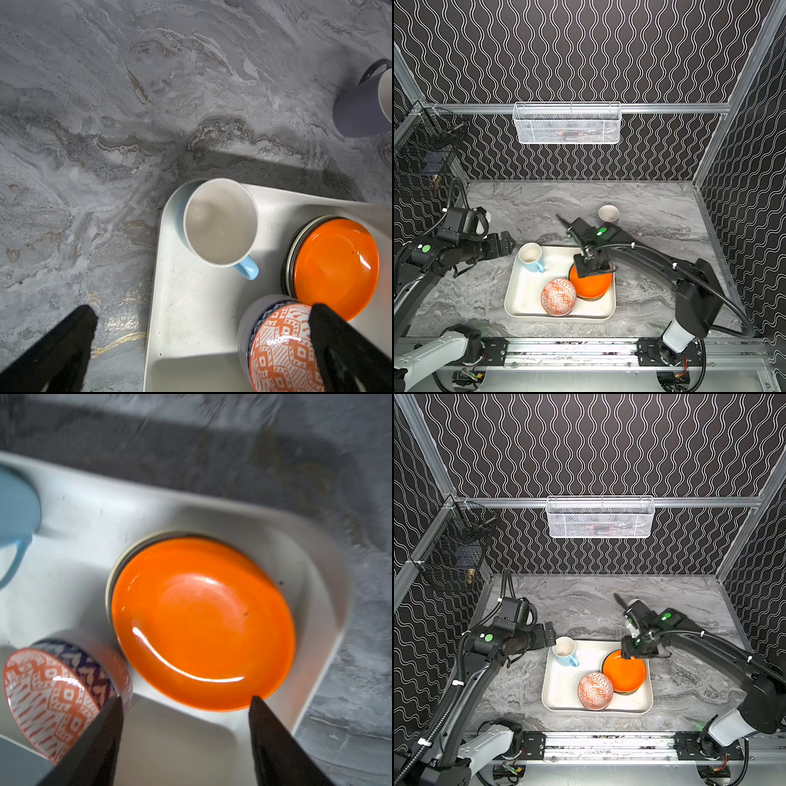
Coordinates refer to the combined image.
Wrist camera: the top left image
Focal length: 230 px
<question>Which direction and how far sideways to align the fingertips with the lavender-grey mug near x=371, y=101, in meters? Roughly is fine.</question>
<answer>I'd say 0.27 meters right.</answer>
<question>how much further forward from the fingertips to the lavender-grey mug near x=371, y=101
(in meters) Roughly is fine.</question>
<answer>About 0.31 meters, forward only.</answer>
